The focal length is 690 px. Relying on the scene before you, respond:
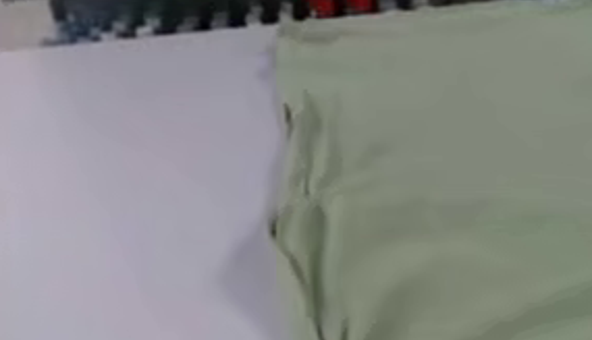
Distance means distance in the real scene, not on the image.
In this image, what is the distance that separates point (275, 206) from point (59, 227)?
0.109 metres

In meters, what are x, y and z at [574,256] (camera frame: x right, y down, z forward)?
(0.118, 0.036, 0.277)

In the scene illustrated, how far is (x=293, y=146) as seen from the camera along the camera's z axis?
0.387 metres

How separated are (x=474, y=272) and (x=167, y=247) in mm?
141

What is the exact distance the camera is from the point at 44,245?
33.6cm

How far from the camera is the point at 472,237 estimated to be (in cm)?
29.7

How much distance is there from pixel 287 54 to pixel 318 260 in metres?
0.270

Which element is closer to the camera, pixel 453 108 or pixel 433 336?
pixel 433 336

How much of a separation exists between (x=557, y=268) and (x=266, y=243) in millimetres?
129

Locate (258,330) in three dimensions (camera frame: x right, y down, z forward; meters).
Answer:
(-0.014, 0.062, 0.263)

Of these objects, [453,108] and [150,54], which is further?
[150,54]

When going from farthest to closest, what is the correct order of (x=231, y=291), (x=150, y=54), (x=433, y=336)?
(x=150, y=54) → (x=231, y=291) → (x=433, y=336)

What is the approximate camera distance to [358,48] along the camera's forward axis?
1.712 ft

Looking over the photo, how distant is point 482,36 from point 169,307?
0.348 meters

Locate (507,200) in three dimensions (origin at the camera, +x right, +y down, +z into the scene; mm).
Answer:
(101, 14, 318)

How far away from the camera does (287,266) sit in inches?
11.15

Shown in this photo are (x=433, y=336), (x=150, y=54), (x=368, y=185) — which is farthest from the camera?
(x=150, y=54)

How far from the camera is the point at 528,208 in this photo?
0.311 m

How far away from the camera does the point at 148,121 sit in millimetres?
455

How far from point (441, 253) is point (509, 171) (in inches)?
3.13

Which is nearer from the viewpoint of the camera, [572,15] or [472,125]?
[472,125]

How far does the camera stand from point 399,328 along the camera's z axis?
25.2 cm

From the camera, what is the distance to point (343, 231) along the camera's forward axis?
30.5cm
